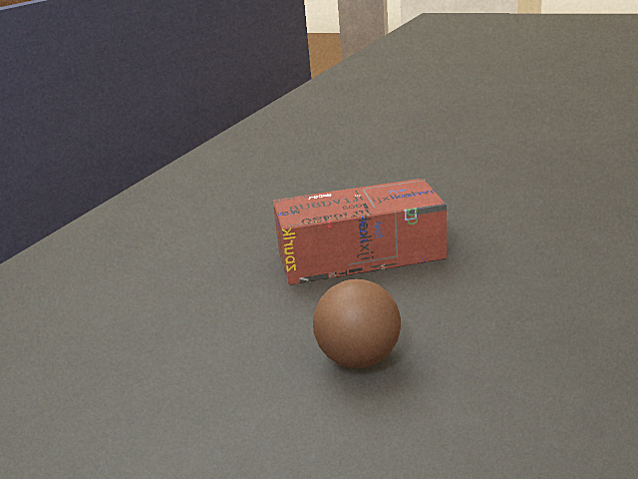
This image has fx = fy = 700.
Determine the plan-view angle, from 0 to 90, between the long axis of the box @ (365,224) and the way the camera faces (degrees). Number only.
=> 82
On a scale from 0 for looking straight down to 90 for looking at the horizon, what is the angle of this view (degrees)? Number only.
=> 64
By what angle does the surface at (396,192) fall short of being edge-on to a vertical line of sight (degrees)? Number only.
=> 90
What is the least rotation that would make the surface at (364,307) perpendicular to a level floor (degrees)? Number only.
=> 51
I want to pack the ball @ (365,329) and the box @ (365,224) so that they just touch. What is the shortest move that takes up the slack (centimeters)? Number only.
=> 6.3
